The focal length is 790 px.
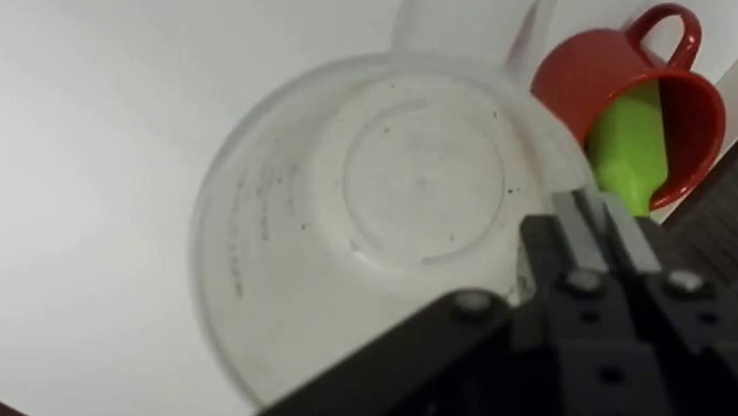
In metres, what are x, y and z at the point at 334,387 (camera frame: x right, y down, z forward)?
(-0.004, 0.023, 0.104)

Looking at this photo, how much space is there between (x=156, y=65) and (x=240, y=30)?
0.05 metres

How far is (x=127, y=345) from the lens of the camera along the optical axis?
51.5cm

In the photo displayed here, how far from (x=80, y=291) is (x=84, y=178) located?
7.8 centimetres

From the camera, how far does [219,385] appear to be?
548mm

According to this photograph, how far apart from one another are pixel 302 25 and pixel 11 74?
145 mm

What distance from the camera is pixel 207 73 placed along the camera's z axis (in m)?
0.42

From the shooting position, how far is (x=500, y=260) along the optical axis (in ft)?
0.76

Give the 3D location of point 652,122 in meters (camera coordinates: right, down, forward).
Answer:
(0.162, -0.048, 0.433)

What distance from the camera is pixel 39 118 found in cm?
42.1

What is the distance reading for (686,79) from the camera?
1.340ft

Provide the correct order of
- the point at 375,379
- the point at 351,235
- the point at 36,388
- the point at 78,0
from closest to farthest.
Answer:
1. the point at 375,379
2. the point at 351,235
3. the point at 78,0
4. the point at 36,388

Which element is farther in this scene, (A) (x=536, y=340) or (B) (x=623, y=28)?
(B) (x=623, y=28)

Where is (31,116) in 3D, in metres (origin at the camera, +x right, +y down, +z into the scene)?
(-0.172, -0.048, 0.420)

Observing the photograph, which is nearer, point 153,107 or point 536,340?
point 536,340

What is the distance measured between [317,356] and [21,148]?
0.27 metres

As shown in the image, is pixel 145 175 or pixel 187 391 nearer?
pixel 145 175

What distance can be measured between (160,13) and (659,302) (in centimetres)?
33.6

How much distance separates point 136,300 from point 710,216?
1.190ft

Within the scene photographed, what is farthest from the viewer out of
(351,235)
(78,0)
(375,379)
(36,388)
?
(36,388)

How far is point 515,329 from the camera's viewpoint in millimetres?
124

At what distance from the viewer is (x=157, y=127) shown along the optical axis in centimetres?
43.5

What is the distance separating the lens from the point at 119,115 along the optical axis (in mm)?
427
